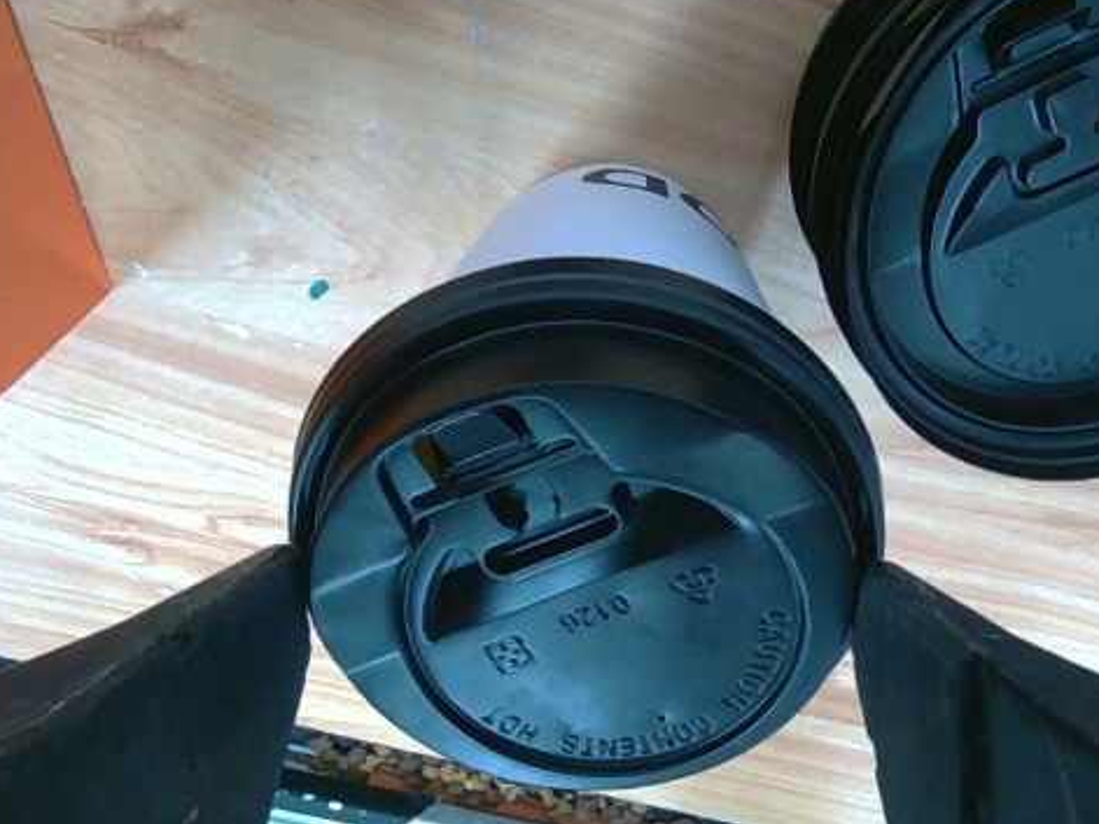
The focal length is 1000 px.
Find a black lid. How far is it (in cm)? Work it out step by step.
Position in the image: (589, 503)
Opposite edges: (292, 522), (878, 522)
Size in the image = 878 - 292 = 586 px
Physical size: about 8.3 cm
Distance = focal length * physical size / size in the image = 1000 * 8.3 / 586 = 14.2 cm
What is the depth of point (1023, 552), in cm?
28.5
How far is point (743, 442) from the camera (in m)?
0.128
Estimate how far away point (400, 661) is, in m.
0.144
